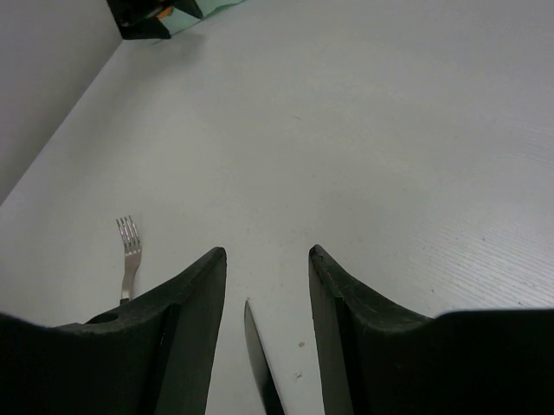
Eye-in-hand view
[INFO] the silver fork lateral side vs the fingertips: Left.
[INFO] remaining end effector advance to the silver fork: 18cm.
